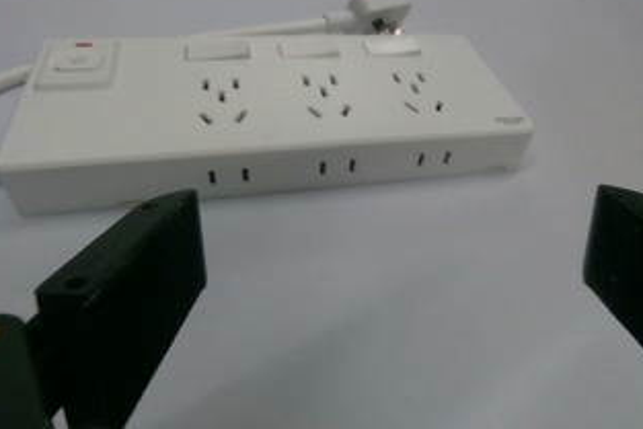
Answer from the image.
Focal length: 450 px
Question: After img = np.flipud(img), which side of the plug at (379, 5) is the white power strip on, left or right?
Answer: left

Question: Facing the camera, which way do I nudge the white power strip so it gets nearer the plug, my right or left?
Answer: left

